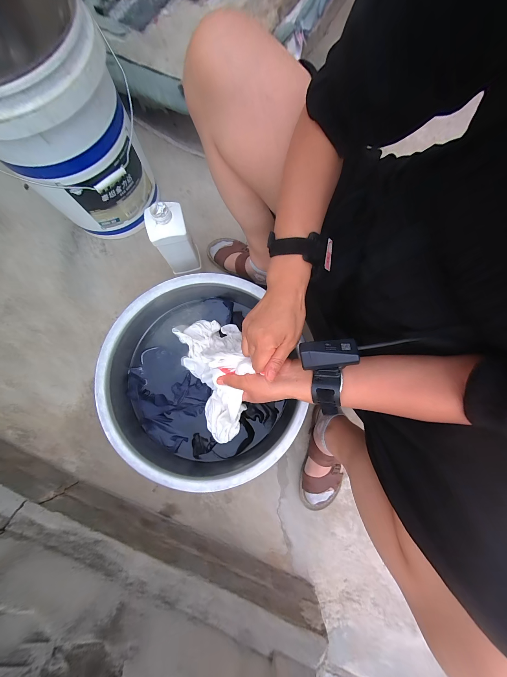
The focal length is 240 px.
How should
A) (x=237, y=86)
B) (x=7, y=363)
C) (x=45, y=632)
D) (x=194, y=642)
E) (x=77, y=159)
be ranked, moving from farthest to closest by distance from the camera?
(x=7, y=363) → (x=77, y=159) → (x=194, y=642) → (x=45, y=632) → (x=237, y=86)

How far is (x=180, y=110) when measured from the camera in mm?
713

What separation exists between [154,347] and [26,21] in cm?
54.5

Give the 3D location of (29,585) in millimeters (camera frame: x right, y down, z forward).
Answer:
(-345, 381, 369)

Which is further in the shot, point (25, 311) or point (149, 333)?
point (25, 311)

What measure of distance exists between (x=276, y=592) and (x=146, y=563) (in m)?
0.27

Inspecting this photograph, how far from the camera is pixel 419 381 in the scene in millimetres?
283

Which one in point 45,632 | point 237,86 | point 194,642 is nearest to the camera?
point 237,86

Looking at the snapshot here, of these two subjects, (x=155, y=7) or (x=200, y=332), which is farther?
(x=155, y=7)

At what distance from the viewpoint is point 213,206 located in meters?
0.74

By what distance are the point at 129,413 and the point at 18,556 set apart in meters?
0.27

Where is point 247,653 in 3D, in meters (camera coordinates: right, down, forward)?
(-0.010, 0.522, 0.398)

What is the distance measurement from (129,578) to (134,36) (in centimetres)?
135.6

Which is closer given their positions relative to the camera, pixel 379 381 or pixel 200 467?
pixel 379 381

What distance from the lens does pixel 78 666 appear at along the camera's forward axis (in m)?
0.31

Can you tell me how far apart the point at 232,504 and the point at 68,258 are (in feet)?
2.72

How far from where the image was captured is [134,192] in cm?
62.3

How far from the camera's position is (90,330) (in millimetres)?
672

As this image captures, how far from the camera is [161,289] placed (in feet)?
1.80

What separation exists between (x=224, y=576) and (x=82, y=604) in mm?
244

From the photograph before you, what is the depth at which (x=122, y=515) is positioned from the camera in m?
0.54

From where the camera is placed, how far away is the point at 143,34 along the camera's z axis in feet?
2.32

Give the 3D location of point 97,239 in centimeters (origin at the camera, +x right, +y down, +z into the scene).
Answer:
(-47.2, -29.8, 72.4)
